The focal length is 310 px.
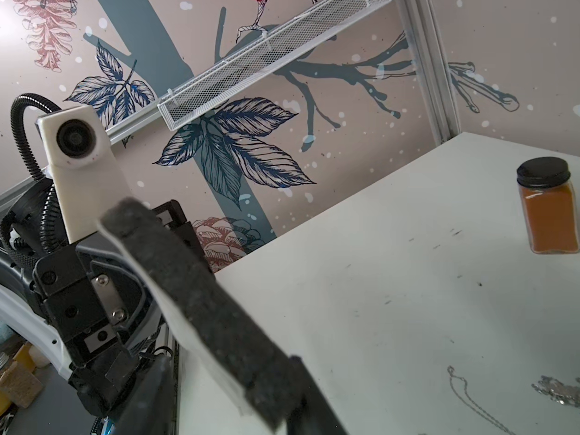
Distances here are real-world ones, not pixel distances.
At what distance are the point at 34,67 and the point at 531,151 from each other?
3.016 ft

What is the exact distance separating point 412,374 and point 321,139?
48.2 centimetres

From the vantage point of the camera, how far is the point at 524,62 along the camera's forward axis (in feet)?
1.930

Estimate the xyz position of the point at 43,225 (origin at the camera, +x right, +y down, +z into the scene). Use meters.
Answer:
(-0.188, 0.006, 0.207)

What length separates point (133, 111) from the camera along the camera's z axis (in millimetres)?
592

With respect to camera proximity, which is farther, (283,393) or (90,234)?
(90,234)

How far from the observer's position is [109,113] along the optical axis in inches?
22.77

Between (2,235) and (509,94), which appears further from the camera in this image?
(509,94)

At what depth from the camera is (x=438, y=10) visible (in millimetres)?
663

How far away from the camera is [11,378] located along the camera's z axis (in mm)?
572

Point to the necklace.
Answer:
(568,397)

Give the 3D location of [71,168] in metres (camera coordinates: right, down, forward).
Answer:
(-0.128, -0.027, 0.160)

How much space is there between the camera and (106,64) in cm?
54.5

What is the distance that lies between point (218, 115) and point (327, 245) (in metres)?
0.340

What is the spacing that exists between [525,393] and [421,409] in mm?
92

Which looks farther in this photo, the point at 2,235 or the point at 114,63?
the point at 114,63

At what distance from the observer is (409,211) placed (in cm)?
62.2

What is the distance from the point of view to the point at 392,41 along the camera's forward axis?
71.0cm
